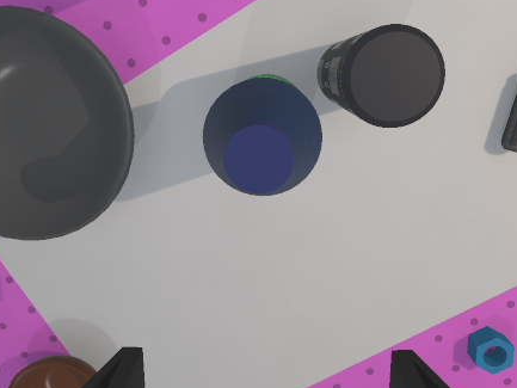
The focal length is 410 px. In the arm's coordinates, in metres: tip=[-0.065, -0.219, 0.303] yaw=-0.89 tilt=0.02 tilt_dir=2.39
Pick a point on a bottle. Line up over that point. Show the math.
Bottle: pixel (262, 143)
Where the gripper would land: (272, 170)
Offset right in the picture ≈ -0.004 m
Offset up in the picture ≈ 0.057 m
Picture right, in the arm's axes = (cos(yaw), sin(yaw)) = (cos(-0.89), sin(-0.89)) = (0.629, -0.777)
Picture up, in the arm's axes = (-sin(yaw), cos(yaw)) = (0.777, 0.629)
Move = offset right * picture right + offset up * picture up = -0.004 * (0.629, -0.777) + 0.057 * (0.777, 0.629) = (0.042, 0.039) m
New position = tip + move = (-0.065, -0.219) + (0.042, 0.039) = (-0.023, -0.180) m
Length of the move = sqrt(0.042^2 + 0.039^2) = 0.057 m
Already lined up (within 0.02 m)? 0.057 >= 0.02, so no
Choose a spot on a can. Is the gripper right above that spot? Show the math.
Can: pixel (383, 75)
Where the gripper would land: (272, 170)
Offset right in the picture ≈ 0.057 m
Offset up in the picture ≈ 0.084 m
Picture right, in the arm's axes = (cos(yaw), sin(yaw)) = (cos(-0.89), sin(-0.89)) = (0.629, -0.777)
Picture up, in the arm's axes = (-sin(yaw), cos(yaw)) = (0.777, 0.629)
Move = offset right * picture right + offset up * picture up = 0.057 * (0.629, -0.777) + 0.084 * (0.777, 0.629) = (0.101, 0.009) m
New position = tip + move = (-0.065, -0.219) + (0.101, 0.009) = (0.036, -0.210) m
Length of the move = sqrt(0.101^2 + 0.009^2) = 0.101 m
Lined up (within 0.02 m)? 0.101 >= 0.02, so no
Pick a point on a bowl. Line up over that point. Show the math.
Bowl: pixel (18, 123)
Where the gripper would land: (272, 170)
Offset right in the picture ≈ -0.219 m
Offset up in the picture ≈ 0.041 m
Picture right, in the arm's axes = (cos(yaw), sin(yaw)) = (cos(-0.89), sin(-0.89)) = (0.629, -0.777)
Picture up, in the arm's axes = (-sin(yaw), cos(yaw)) = (0.777, 0.629)
Move = offset right * picture right + offset up * picture up = -0.219 * (0.629, -0.777) + 0.041 * (0.777, 0.629) = (-0.106, 0.196) m
New position = tip + move = (-0.065, -0.219) + (-0.106, 0.196) = (-0.171, -0.023) m
Length of the move = sqrt((-0.106)^2 + 0.196^2) = 0.223 m
Already lined up (within 0.02 m)? 0.223 >= 0.02, so no
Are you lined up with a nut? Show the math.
Nut: pixel (494, 357)
Where the gripper would land: (272, 170)
Offset right in the picture ≈ 0.203 m
Offset up in the picture ≈ -0.171 m
Picture right, in the arm's axes = (cos(yaw), sin(yaw)) = (cos(-0.89), sin(-0.89)) = (0.629, -0.777)
Picture up, in the arm's axes = (-sin(yaw), cos(yaw)) = (0.777, 0.629)
Move = offset right * picture right + offset up * picture up = 0.203 * (0.629, -0.777) + (-0.171) * (0.777, 0.629) = (-0.005, -0.265) m
New position = tip + move = (-0.065, -0.219) + (-0.005, -0.265) = (-0.070, -0.484) m
Length of the move = sqrt((-0.005)^2 + (-0.265)^2) = 0.265 m
Lined up (within 0.02 m)? 0.265 >= 0.02, so no
